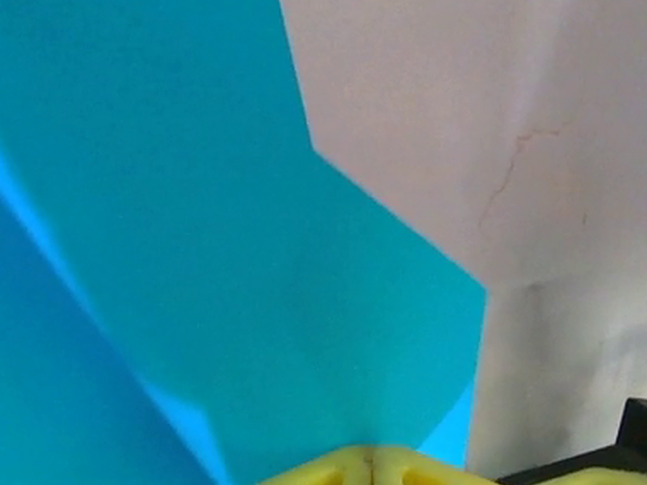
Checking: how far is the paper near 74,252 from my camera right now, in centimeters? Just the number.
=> 9.4
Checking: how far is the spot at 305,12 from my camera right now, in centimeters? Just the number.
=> 12.4
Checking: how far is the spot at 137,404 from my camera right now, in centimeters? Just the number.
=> 10.1
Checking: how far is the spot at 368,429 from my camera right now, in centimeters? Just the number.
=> 13.2
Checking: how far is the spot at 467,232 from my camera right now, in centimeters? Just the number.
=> 16.0
